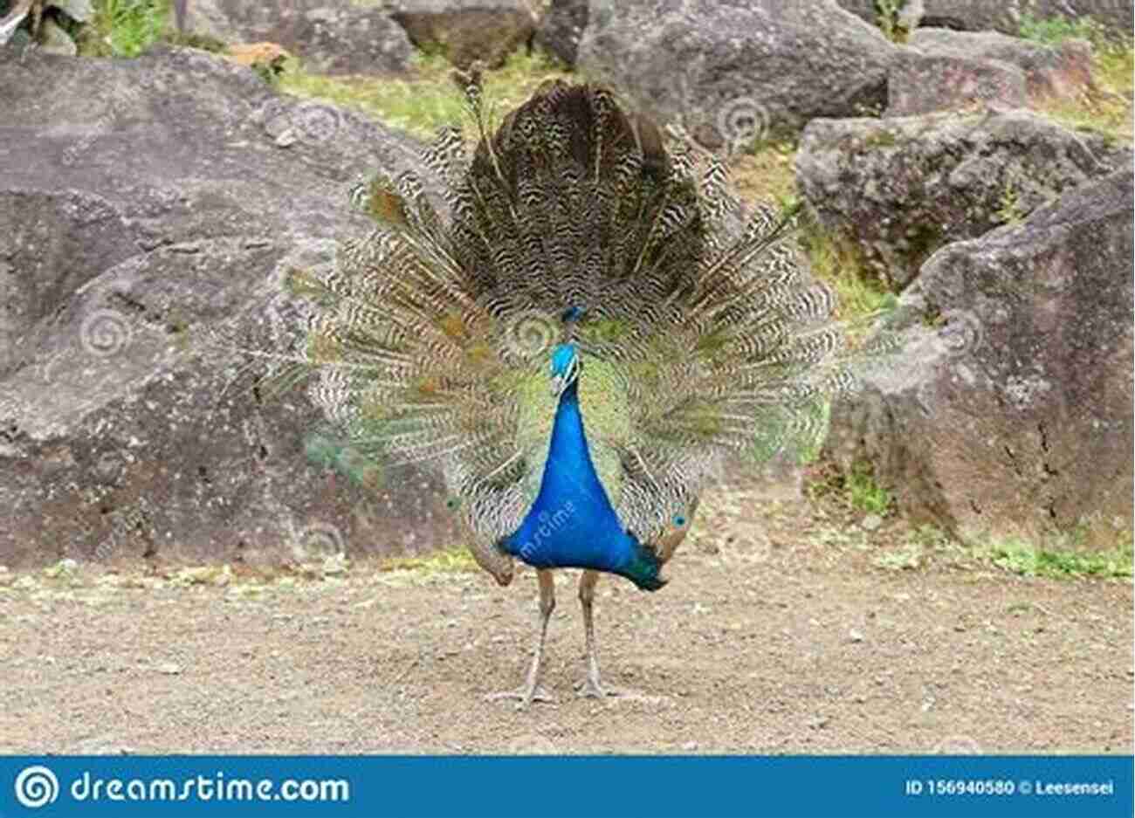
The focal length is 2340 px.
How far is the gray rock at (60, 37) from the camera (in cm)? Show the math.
Edge pixels: (38, 46), (77, 46)
True span ≈ 18.7 cm
Span in pixels = 77 − 38 = 39 px
Depth = focal length × true span ÷ span in pixels = 2340 × 18.7 ÷ 39 = 1122.0 cm
